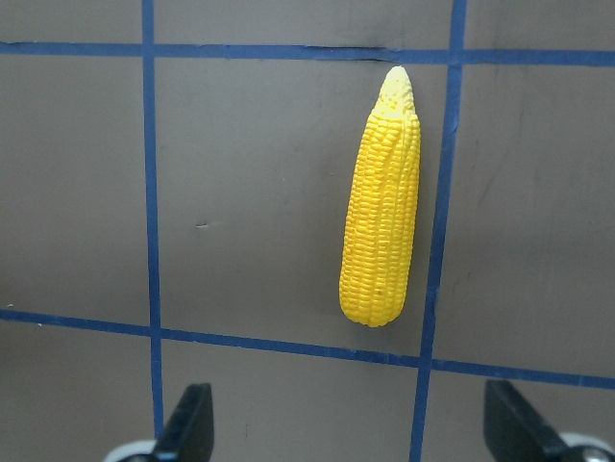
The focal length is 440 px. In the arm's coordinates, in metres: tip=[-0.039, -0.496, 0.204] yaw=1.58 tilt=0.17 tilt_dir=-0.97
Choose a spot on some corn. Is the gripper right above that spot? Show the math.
Corn: at (377, 255)
Spot straight below the gripper: (359, 269)
Gap right in the picture ≈ 0.012 m
Gap up in the picture ≈ 0.010 m
Picture right, in the arm's axes = (cos(yaw), sin(yaw)) = (cos(1.58), sin(1.58)) = (-0.009, 1.000)
Picture up, in the arm's axes = (-sin(yaw), cos(yaw)) = (-1.000, -0.009)
Move = gap right × picture right + gap up × picture up = 0.012 × (-0.009, 1.000) + 0.010 × (-1.000, -0.009) = (-0.010, 0.012) m
Target = tip + move = (-0.039, -0.496) + (-0.010, 0.012) = (-0.049, -0.484) m
Length of the move = √((-0.010)² + 0.012²) = 0.016 m
Lined up (within 0.02 m)? 0.016 < 0.02, so yes
